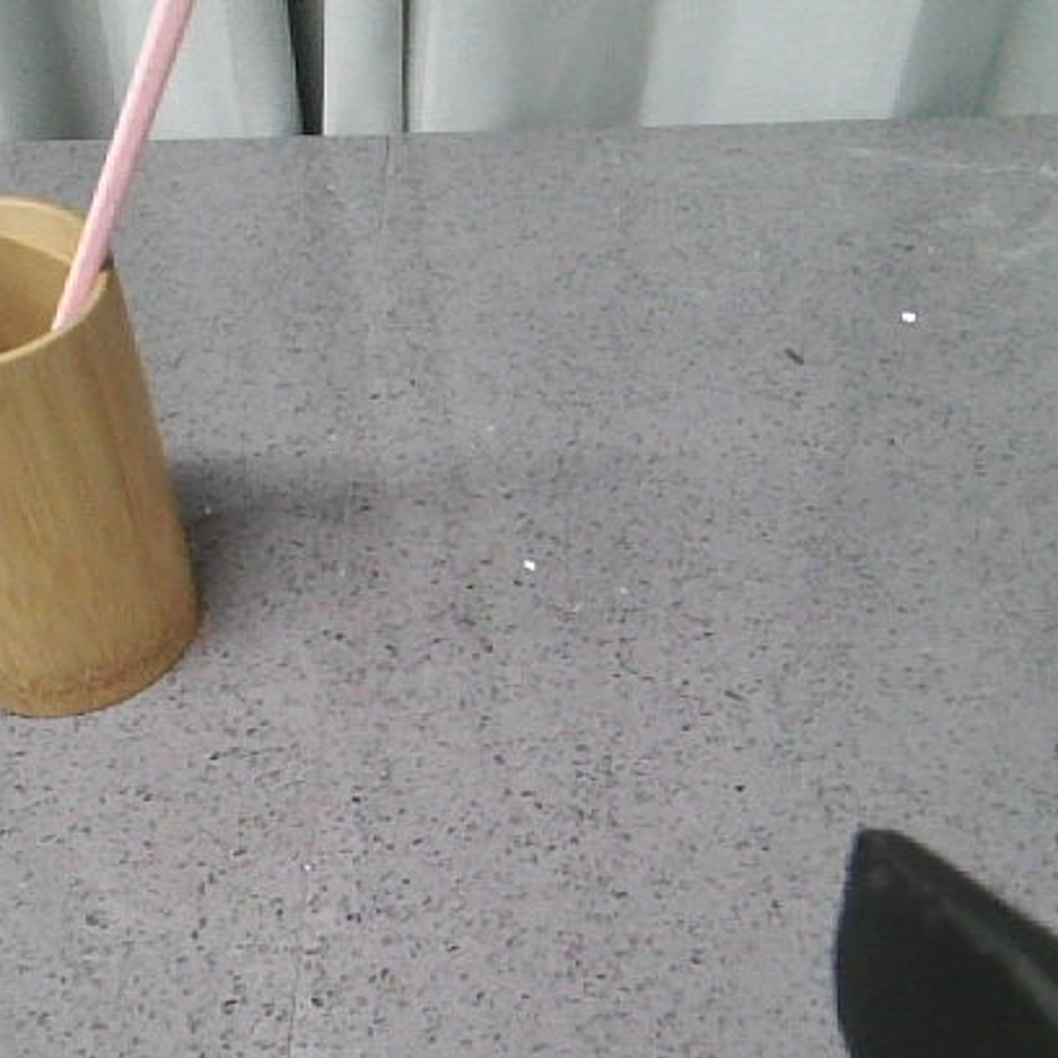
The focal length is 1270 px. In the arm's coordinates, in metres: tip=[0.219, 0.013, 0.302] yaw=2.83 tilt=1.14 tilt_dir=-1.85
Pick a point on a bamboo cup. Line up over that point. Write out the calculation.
Bamboo cup: pixel (3, 439)
Where the gripper would land: below the image
Gap right in the image ≈ -0.105 m
Gap up in the image ≈ 0.183 m
Image right, in the arm's axes = (cos(yaw), sin(yaw)) = (cos(2.83), sin(2.83)) = (-0.952, 0.307)
Image up, in the arm's axes = (-sin(yaw), cos(yaw)) = (-0.307, -0.952)
Move = gap right * image right + gap up * image up = -0.105 * (-0.952, 0.307) + 0.183 * (-0.307, -0.952) = (0.044, -0.206) m
Goal = tip + move = (0.219, 0.013) + (0.044, -0.206) = (0.263, -0.193) m
Distance to move = sqrt(0.044^2 + (-0.206)^2) = 0.211 m
Lined up to begin with (within 0.02 m)? 0.211 >= 0.02, so no
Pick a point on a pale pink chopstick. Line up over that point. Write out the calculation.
Pale pink chopstick: pixel (94, 245)
Where the gripper would land: below the image
Gap right in the image ≈ -0.081 m
Gap up in the image ≈ 0.219 m
Image right, in the arm's axes = (cos(yaw), sin(yaw)) = (cos(2.83), sin(2.83)) = (-0.952, 0.307)
Image up, in the arm's axes = (-sin(yaw), cos(yaw)) = (-0.307, -0.952)
Move = gap right * image right + gap up * image up = -0.081 * (-0.952, 0.307) + 0.219 * (-0.307, -0.952) = (0.010, -0.233) m
Goal = tip + move = (0.219, 0.013) + (0.010, -0.233) = (0.229, -0.220) m
Distance to move = sqrt(0.010^2 + (-0.233)^2) = 0.233 m
Lined up to begin with (within 0.02 m)? 0.233 >= 0.02, so no
